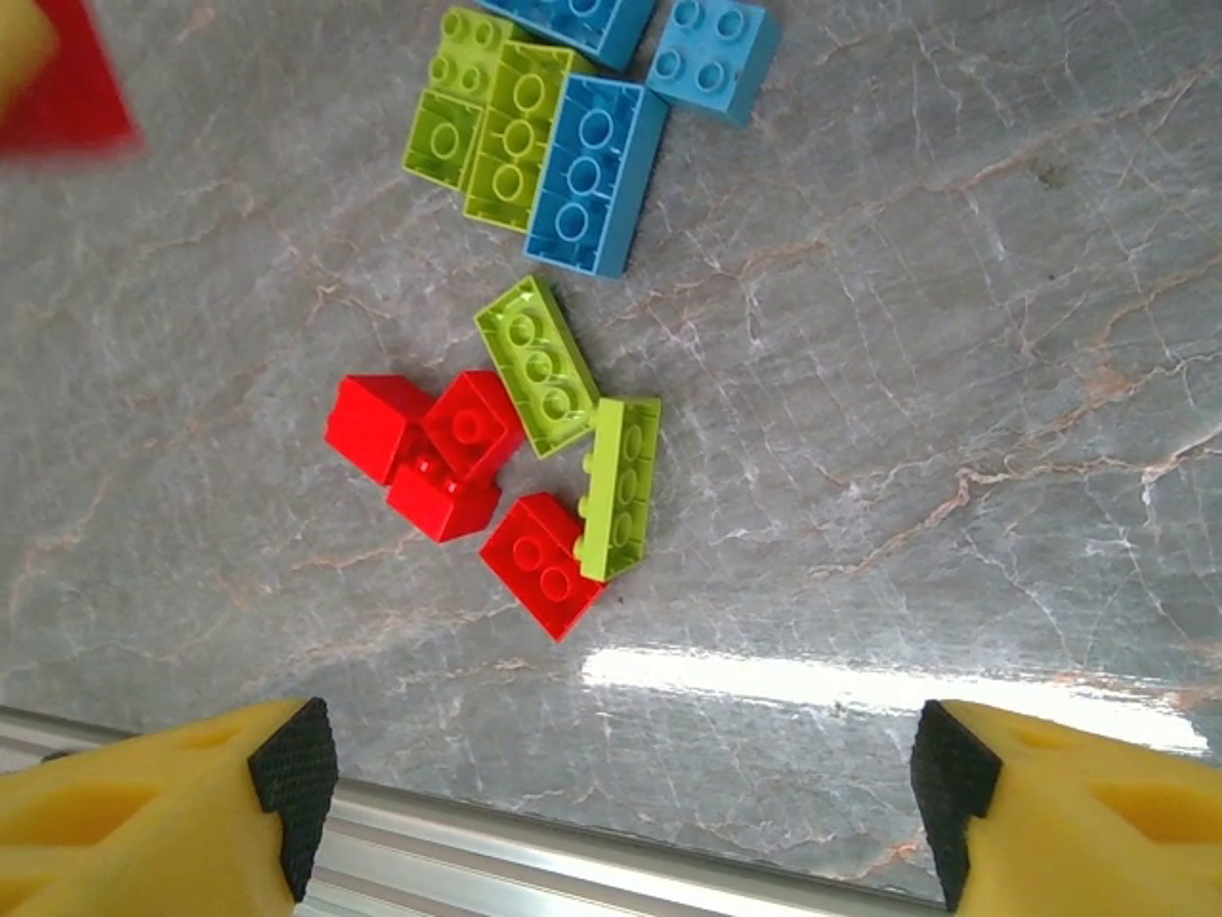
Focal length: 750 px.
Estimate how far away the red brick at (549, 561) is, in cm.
28.2
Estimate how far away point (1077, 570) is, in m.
0.219
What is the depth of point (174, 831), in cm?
6.3
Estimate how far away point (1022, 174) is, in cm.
21.7
